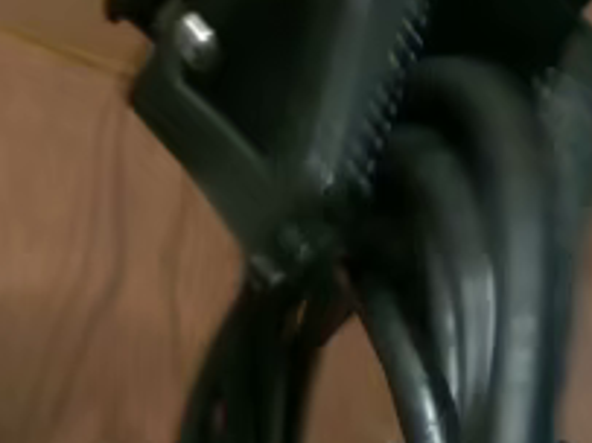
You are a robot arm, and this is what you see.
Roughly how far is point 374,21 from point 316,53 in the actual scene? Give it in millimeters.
~9 millimeters
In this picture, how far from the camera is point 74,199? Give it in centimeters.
~81.1 centimeters
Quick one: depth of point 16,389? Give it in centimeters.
~61.3 centimeters
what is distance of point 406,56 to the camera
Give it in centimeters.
~13.1 centimeters
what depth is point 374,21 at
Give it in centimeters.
~12.8 centimeters
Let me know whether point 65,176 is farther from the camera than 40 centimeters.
yes
